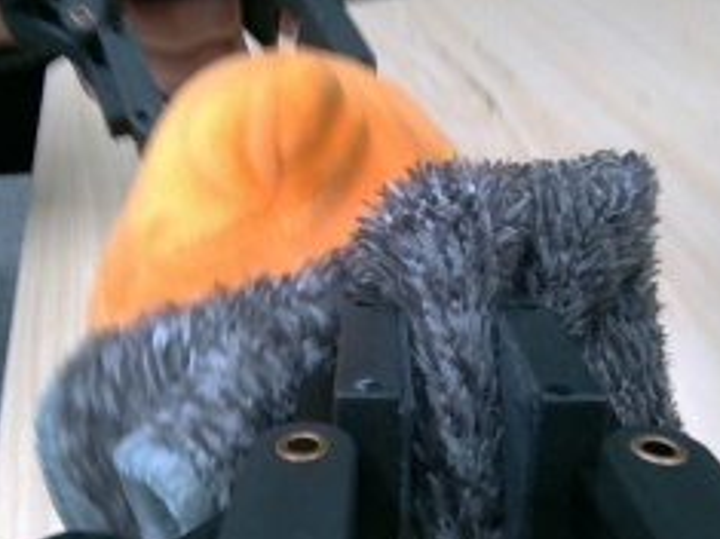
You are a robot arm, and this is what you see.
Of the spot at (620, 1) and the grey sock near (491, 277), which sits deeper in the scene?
The spot at (620, 1).

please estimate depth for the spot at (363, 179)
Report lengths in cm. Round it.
It's roughly 13cm from the lens.

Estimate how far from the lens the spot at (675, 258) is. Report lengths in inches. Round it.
11in.

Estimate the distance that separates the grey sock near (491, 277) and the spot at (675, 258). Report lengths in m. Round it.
0.22m

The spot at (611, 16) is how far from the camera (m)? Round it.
About 0.47m from the camera.

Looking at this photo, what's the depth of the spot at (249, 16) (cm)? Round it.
Depth: 24cm.

